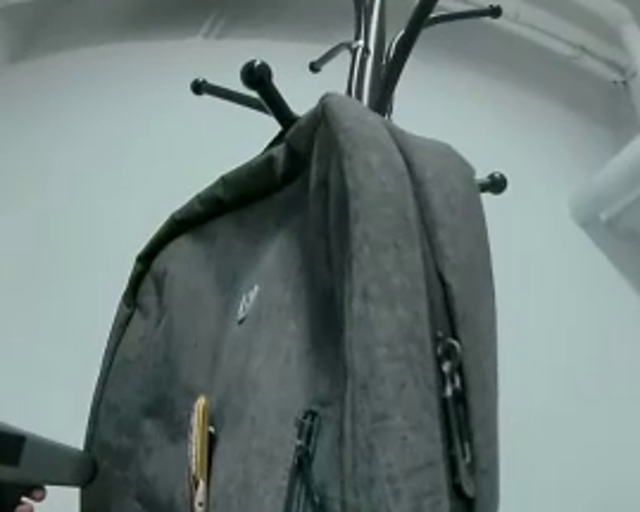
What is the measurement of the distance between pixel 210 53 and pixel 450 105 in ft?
3.24

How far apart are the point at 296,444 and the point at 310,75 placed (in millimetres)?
1528

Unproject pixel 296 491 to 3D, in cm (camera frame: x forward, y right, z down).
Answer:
(13.0, -1.5, 9.5)

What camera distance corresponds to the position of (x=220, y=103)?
4.534 ft

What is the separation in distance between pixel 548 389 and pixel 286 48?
5.404ft

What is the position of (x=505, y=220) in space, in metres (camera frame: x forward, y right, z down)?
(1.193, 0.644, -0.155)

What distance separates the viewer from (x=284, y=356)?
0.571 ft

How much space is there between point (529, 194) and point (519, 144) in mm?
247

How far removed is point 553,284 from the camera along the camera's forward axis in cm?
109.2

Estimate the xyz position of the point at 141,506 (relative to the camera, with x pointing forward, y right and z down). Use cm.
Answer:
(20.6, -13.3, 15.8)

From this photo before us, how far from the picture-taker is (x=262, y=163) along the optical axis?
247mm

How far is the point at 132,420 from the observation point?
0.789 ft

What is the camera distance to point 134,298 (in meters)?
0.29

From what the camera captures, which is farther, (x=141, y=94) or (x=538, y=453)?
(x=141, y=94)

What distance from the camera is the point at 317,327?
167 millimetres

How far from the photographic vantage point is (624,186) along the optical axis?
100.8 centimetres

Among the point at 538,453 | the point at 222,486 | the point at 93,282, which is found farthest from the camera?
the point at 93,282

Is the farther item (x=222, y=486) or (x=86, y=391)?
(x=86, y=391)

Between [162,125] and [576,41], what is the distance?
5.411 feet

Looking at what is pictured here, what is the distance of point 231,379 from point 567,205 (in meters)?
1.48

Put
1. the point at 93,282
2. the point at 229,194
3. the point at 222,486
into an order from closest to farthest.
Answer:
1. the point at 222,486
2. the point at 229,194
3. the point at 93,282

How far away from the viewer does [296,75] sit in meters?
1.45
